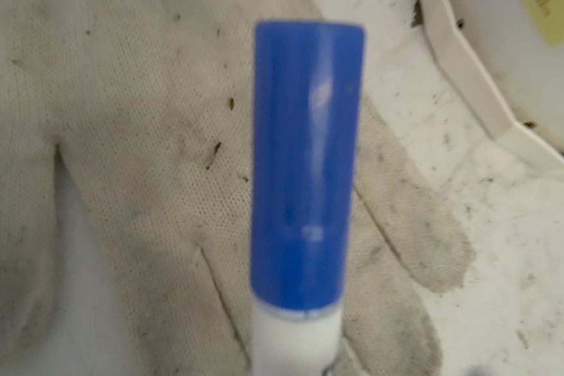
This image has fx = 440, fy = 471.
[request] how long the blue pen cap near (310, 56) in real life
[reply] about 3.4 centimeters
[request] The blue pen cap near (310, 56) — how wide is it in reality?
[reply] about 1.3 centimeters
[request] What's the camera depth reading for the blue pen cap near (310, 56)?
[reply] about 5.0 centimeters
